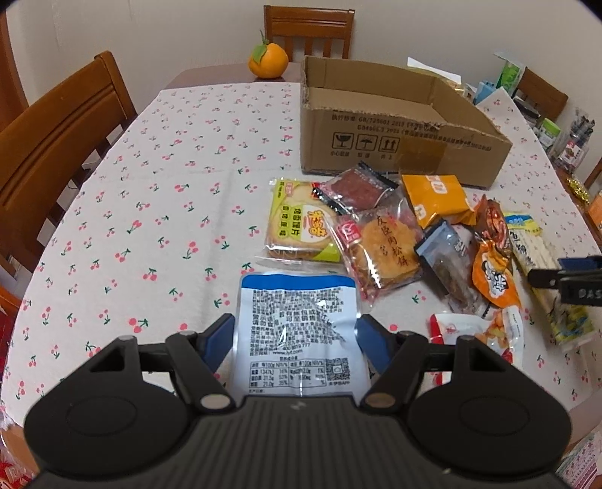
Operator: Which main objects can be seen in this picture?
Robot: Gripper, table, patterned tablecloth, packets, cardboard box, orange fruit, wooden chairs
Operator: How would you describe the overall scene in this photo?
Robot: A black gripper with blue-tipped fingers reaches over a table covered with a white cloth that has a small red print. Several packaged items lie on the table near an open cardboard box, and an orange fruit sits toward the back. Wooden chairs stand around the table against a pale wall.
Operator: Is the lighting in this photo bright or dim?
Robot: Fairly bright and even
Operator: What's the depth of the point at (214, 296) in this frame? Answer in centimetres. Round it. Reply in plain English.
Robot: Approximately 20 centimeters.
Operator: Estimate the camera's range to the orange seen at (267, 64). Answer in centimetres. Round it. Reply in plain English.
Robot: Roughly 45 centimeters.
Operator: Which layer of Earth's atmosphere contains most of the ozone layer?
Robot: The stratosphere contains most of the ozone layer.
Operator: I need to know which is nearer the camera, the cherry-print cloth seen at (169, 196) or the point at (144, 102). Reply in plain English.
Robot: Pretty sure it's the cherry-print cloth seen at (169, 196).
